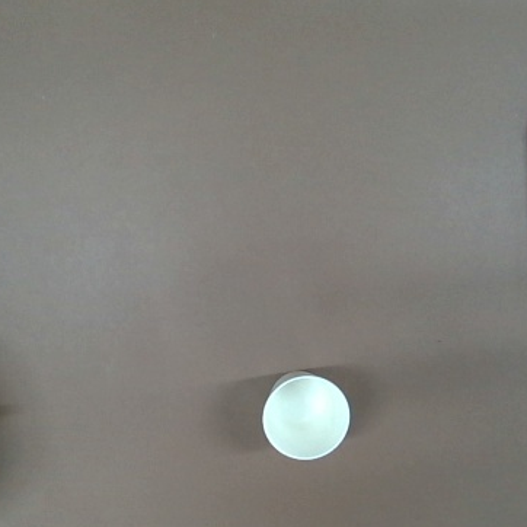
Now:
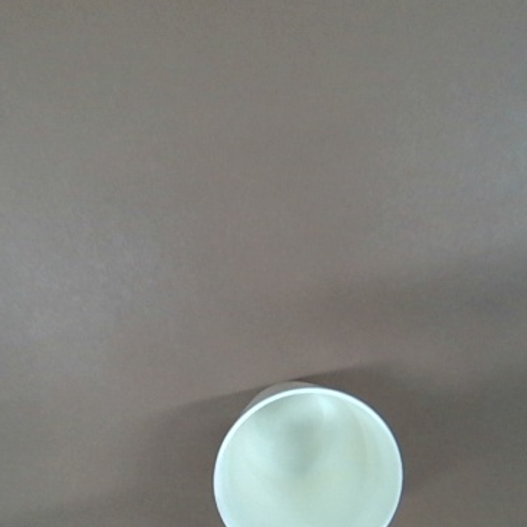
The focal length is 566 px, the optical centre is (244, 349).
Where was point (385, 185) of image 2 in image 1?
[357, 270]
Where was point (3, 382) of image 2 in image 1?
[144, 359]
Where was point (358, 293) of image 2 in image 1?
[339, 326]
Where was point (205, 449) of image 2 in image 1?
[250, 403]
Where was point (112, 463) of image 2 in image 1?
[199, 407]
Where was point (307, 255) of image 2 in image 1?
[313, 304]
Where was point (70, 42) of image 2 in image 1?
[196, 182]
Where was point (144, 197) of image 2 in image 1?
[229, 267]
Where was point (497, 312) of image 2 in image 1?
[412, 341]
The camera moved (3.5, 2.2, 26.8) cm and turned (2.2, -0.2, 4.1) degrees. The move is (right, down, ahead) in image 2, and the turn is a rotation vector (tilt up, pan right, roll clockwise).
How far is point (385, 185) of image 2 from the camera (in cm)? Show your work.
Match in image 1: (357, 270)
Lens distortion: small
Corrected for the turn = (357, 270) rotated by (-2.2, 0.2, -4.1) degrees = (353, 284)
Parallax in y = 284 − 185 = 99 px
Pixels from centre = 284 − 349 = -65 px
Depth = (focal length × move down − pixels from centre × move ahead) / parallax = (566 × 2.2 − (-65) × 26.8) / 99 = (1245.2 − (-1742)) / 99 = 2987.2 / 99 = 30.2 cm
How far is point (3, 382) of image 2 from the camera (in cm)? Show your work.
Match in image 1: (144, 359)
Lens distortion: small
Corrected for the turn = (144, 359) rotated by (-2.2, 0.2, -4.1) degrees = (148, 388)
Parallax in x = 148 − 3 = 145 px
Pixels from centre = 148 − 244 = -96 px
Depth = (focal length × move right − pixels from centre × move ahead) / parallax = (566 × 3.5 − (-96) × 26.8) / 145 = (1981 − (-2572.8)) / 145 = 4553.8 / 145 = 31.4 cm
